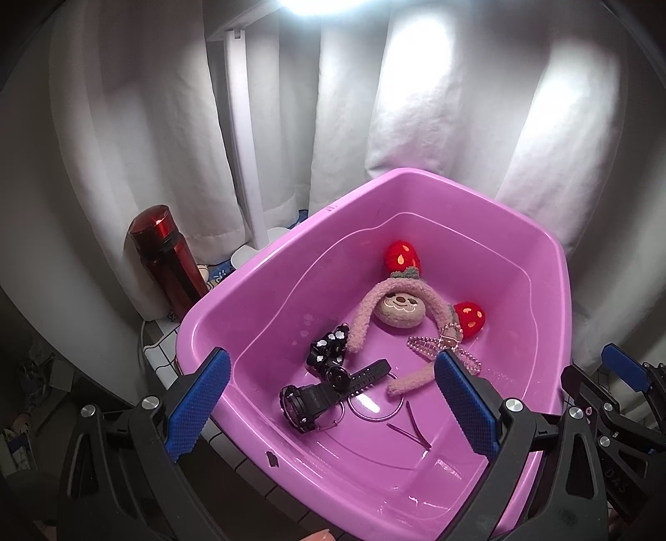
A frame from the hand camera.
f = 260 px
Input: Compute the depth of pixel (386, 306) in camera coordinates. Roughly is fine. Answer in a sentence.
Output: In camera coordinates, pixel (386, 306) has a depth of 0.34m.
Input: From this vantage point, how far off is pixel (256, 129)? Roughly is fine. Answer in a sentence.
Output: From where the picture was taken, pixel (256, 129) is about 0.33m away.
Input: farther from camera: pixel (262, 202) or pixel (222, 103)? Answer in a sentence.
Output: Between pixel (262, 202) and pixel (222, 103), the object deeper in the scene is pixel (262, 202).
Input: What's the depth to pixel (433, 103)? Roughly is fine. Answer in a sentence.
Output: From where the picture was taken, pixel (433, 103) is about 0.24m away.
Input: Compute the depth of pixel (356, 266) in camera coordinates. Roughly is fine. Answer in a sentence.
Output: Relative to the camera, pixel (356, 266) sits at a depth of 0.32m.
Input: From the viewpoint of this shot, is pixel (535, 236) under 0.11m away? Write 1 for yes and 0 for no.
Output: 0
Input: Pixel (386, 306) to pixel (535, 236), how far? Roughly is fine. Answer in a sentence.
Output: Measured point to point, pixel (386, 306) and pixel (535, 236) are 0.23m apart.
